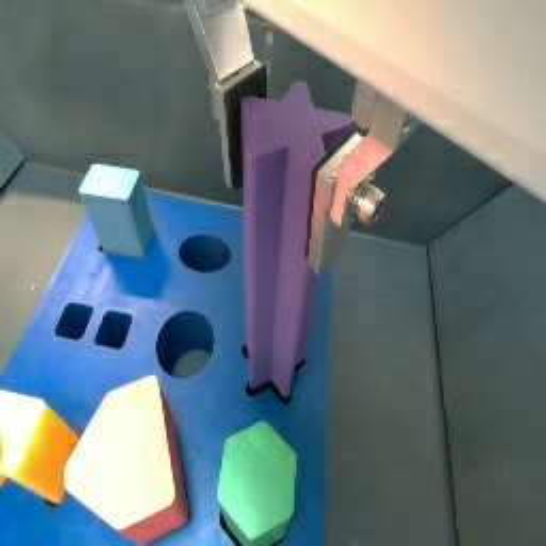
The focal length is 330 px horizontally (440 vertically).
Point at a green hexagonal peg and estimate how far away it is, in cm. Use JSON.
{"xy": [257, 480], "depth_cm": 16.0}
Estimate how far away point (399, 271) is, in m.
0.35
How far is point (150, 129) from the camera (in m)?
0.36
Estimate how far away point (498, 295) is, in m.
0.28
